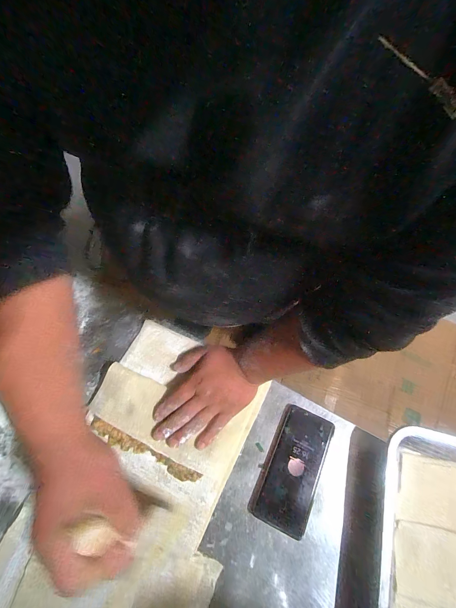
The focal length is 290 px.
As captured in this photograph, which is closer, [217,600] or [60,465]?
[60,465]

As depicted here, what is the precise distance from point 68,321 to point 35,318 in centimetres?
2.9

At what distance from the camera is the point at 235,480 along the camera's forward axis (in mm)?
428

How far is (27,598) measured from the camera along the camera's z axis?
0.369 meters

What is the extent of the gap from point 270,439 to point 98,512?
27.0 centimetres

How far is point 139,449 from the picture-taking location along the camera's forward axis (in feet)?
1.414

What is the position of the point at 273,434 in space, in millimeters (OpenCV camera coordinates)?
(72, 204, 452)

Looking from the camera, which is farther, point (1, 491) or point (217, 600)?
point (1, 491)

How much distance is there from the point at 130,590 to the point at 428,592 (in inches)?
15.14

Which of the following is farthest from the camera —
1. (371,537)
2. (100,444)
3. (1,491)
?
(1,491)

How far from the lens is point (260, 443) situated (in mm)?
448

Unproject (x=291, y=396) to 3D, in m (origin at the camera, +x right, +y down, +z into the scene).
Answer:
(0.103, 0.151, 0.472)

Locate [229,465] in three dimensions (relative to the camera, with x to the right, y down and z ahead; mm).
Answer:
(2, 241, 431)

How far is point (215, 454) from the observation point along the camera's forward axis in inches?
16.67

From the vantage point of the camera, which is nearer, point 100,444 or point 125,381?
point 100,444

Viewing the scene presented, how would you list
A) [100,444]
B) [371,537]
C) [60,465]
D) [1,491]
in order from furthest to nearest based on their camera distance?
[1,491]
[371,537]
[100,444]
[60,465]

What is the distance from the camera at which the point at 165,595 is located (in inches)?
14.80

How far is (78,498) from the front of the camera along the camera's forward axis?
245 millimetres

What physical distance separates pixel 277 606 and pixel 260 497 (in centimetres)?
12.2

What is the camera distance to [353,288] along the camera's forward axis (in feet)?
0.966

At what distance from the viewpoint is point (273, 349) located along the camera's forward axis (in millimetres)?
386

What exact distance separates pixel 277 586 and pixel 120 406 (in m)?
0.322

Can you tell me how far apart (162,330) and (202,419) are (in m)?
0.171
